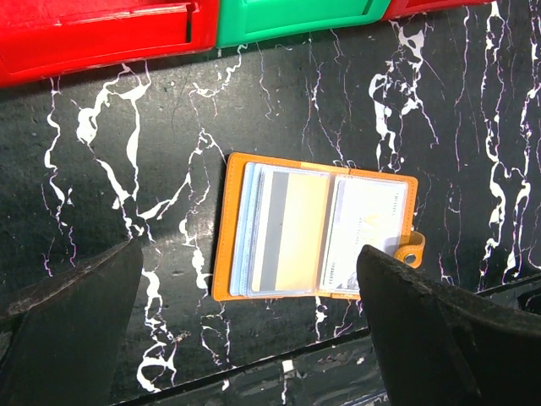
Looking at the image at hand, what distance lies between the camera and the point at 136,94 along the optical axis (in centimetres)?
21.9

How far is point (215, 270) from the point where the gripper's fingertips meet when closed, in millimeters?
109

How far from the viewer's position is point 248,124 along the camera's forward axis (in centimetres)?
25.3

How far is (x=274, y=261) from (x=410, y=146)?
15.8cm

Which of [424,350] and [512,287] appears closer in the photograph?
[424,350]

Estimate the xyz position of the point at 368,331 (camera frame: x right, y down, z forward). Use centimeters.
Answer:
(8.9, 11.6, 33.4)

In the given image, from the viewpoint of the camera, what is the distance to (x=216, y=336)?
26.5 centimetres

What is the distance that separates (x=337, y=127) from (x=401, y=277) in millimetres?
194

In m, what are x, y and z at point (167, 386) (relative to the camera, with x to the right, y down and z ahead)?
(-0.073, 0.131, 0.254)

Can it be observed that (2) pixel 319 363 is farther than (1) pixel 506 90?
No

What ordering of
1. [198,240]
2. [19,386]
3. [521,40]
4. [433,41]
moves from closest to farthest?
[19,386] < [198,240] < [433,41] < [521,40]

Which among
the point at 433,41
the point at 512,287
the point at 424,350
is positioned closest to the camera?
the point at 424,350

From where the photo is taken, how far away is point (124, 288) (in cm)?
12.9

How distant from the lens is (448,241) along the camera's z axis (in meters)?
0.36

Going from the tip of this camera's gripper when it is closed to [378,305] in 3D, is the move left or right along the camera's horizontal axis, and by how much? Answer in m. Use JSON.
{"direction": "right", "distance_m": 0.047}

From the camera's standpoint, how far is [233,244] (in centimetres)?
25.1

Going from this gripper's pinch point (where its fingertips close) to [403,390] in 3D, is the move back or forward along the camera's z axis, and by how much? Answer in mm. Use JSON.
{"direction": "back", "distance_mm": 44}

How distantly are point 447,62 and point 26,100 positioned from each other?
323 mm

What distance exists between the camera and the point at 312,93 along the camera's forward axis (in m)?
0.27

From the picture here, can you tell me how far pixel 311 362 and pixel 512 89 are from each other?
0.32 metres

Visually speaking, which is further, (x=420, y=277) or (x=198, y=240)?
(x=198, y=240)

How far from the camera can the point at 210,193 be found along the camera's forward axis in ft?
0.81

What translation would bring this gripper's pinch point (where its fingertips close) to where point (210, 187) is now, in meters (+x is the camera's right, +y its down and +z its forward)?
(-0.031, -0.030, 0.098)

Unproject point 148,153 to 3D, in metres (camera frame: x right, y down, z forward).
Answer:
(-0.077, -0.031, 0.227)

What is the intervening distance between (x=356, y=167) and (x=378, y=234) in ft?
0.18

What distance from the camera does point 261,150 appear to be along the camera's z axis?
0.26 m

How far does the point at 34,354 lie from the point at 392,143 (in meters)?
0.29
